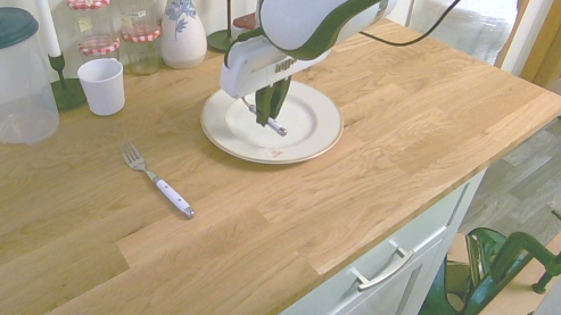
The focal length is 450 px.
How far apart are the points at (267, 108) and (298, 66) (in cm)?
8.3
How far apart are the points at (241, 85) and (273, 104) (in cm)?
10.9
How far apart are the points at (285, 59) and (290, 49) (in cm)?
18.1
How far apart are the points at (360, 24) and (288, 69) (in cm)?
20.0
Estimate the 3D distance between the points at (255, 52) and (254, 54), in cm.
0.2
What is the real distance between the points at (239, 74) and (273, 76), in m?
0.073
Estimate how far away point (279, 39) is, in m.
0.470
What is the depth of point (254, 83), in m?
0.636
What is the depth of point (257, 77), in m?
0.634
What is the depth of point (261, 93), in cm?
70.2
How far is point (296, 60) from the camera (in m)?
0.668
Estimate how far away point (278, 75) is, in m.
0.661
